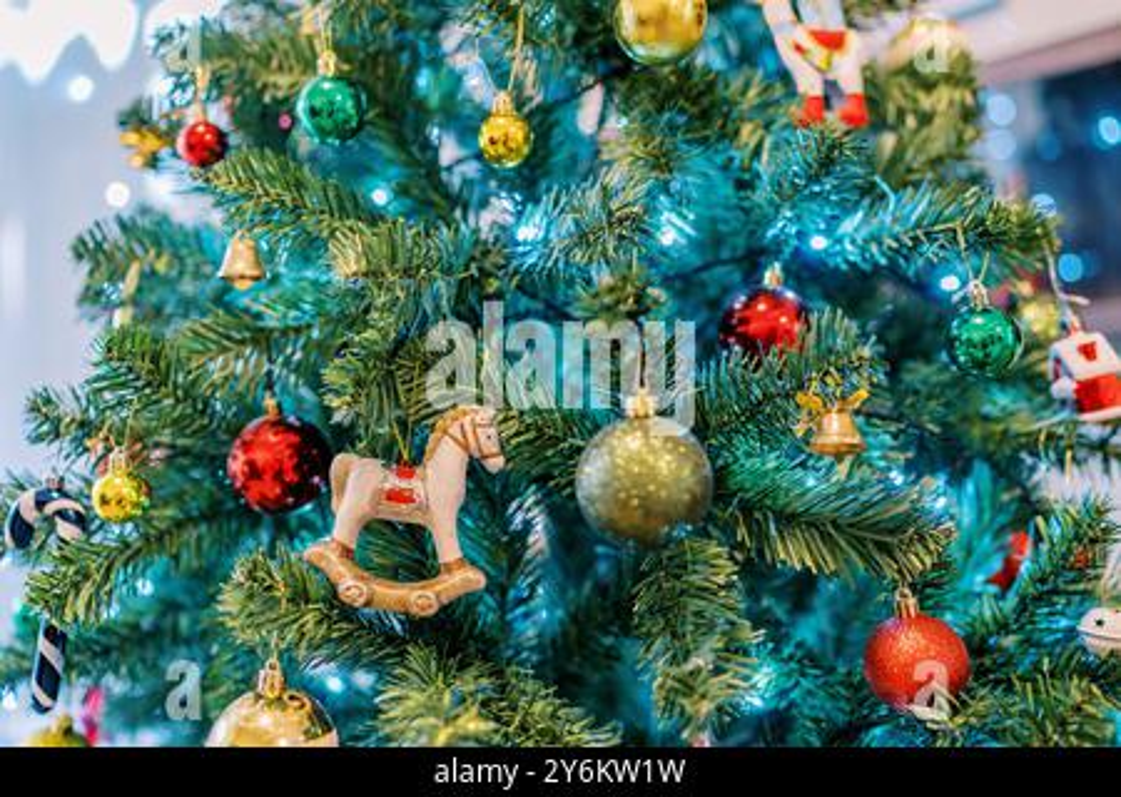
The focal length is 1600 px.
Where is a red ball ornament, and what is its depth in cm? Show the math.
Position in the image: (915, 658)
Edge pixels: (883, 623), (950, 696)
Span in pixels = √((950 - 883)² + (696 - 623)²) = 99 px
Real span ≈ 4.6 cm
Depth = focal length · real span / span in pixels = 1600 · 4.6 / 99 = 74.3 cm
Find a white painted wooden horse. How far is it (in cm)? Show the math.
Position in the image: (409, 506)
Edge pixels: (347, 603), (484, 407)
Span in pixels = √((484 - 347)² + (603 - 407)²) = 239 px
Real span ≈ 11.1 cm
Depth = focal length · real span / span in pixels = 1600 · 11.1 / 239 = 74.3 cm
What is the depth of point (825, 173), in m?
0.797
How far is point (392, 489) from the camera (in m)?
0.744
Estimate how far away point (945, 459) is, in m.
0.928
